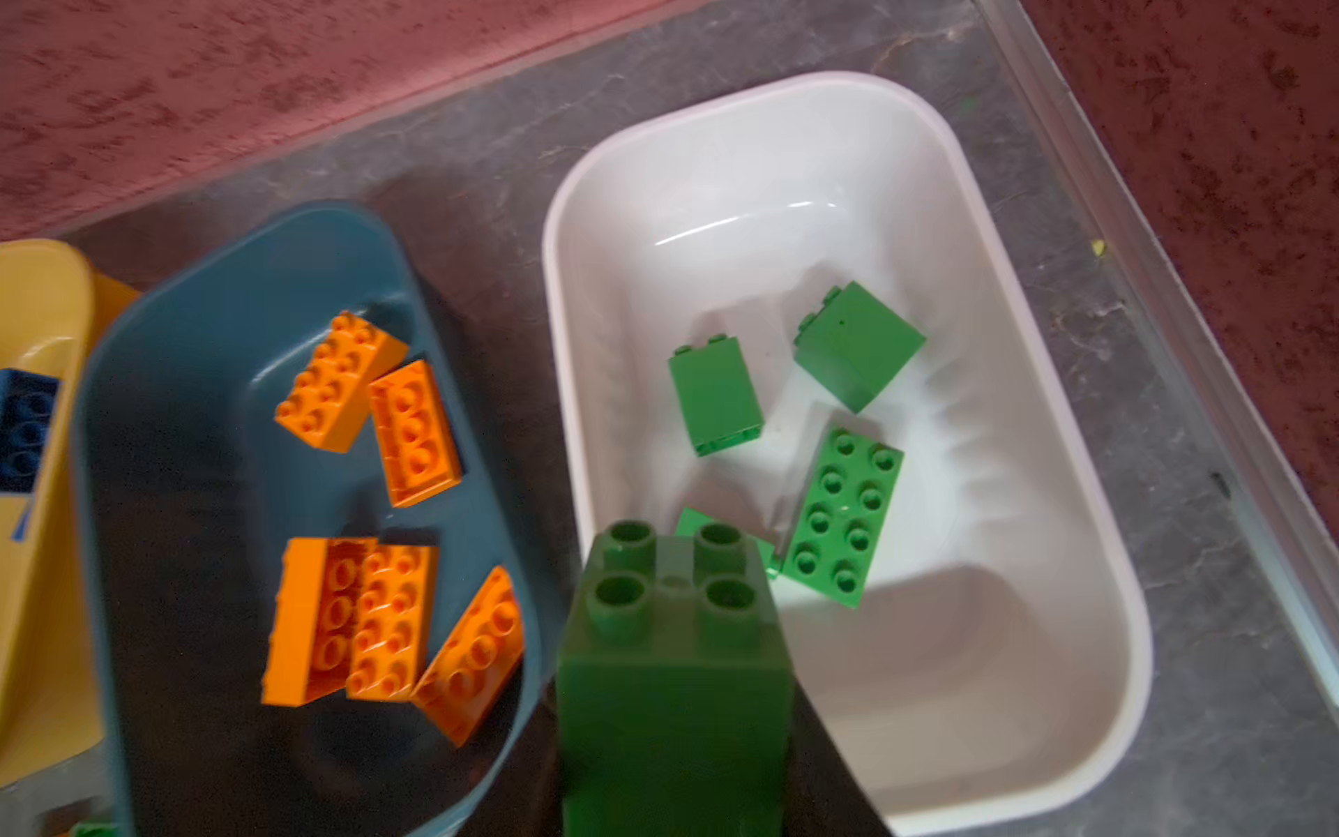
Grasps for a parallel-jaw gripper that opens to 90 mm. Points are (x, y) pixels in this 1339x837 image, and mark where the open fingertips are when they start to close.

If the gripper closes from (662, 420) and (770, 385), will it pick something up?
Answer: Yes

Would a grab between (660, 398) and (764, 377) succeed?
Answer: Yes

